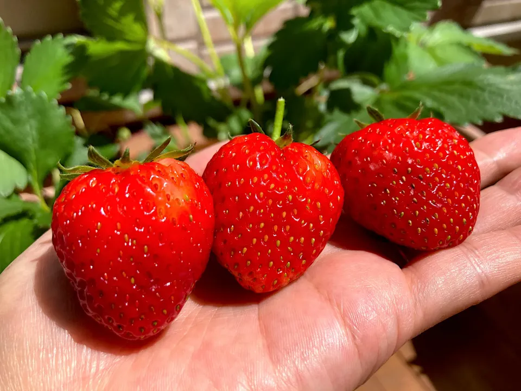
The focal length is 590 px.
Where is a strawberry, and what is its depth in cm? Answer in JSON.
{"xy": [133, 240], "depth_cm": 13.9}
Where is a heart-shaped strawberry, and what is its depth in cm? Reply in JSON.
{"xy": [271, 208], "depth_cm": 15.1}
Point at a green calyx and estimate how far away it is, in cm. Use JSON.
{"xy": [122, 160], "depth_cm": 14.4}
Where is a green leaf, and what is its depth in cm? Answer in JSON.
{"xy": [438, 51], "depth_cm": 25.6}
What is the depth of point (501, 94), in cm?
20.3
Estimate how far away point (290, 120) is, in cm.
25.5
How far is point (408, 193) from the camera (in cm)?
16.5
